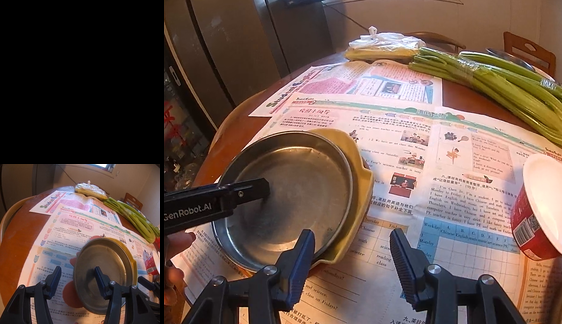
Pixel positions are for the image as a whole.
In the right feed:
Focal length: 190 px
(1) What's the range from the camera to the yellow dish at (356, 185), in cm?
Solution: In this image, the depth of the yellow dish at (356, 185) is roughly 14.2 cm.
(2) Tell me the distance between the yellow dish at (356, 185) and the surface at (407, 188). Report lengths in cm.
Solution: A straight line from the yellow dish at (356, 185) to the surface at (407, 188) would be 6.2 cm long.
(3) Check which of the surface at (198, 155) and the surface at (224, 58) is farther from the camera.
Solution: Comparing the surface at (224, 58) and the surface at (198, 155), the more distant object is the surface at (198, 155).
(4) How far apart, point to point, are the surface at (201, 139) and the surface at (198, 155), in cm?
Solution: The 3D distance between the surface at (201, 139) and the surface at (198, 155) comes to 15.2 cm.
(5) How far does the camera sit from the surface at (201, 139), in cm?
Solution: The camera is separated from the surface at (201, 139) by 122.1 cm.
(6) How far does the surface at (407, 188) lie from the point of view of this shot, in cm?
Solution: The scene depth at the surface at (407, 188) is 17.9 cm.
